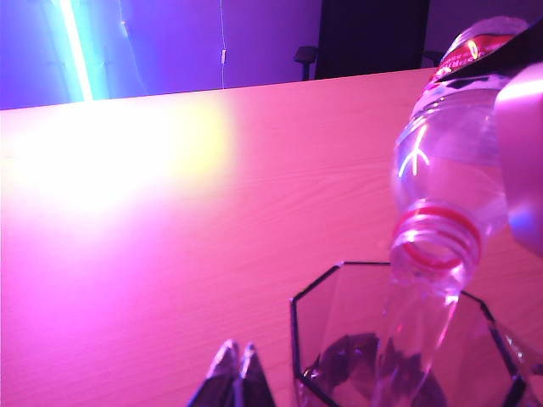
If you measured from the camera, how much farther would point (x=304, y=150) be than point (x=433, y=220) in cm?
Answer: Approximately 35.3 centimetres.
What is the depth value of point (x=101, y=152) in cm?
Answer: Somewhere near 48.7 centimetres.
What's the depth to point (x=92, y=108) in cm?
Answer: Point (x=92, y=108) sits about 61.8 centimetres away.
